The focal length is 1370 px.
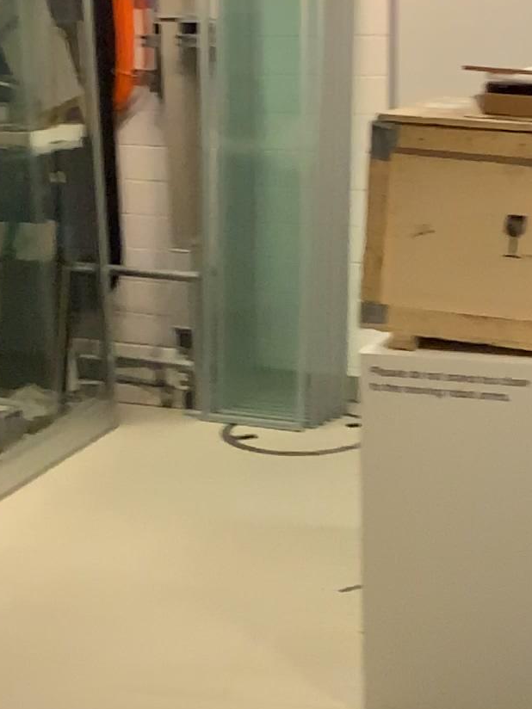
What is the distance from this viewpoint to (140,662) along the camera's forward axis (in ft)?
11.3

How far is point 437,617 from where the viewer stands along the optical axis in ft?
9.86

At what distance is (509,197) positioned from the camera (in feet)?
9.18

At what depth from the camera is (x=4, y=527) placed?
14.5ft

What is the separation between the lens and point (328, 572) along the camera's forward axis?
3980mm

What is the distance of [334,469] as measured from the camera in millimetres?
4946

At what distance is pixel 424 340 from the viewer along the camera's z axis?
2.91m

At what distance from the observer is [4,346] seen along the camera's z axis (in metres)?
5.04

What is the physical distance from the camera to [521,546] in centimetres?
289
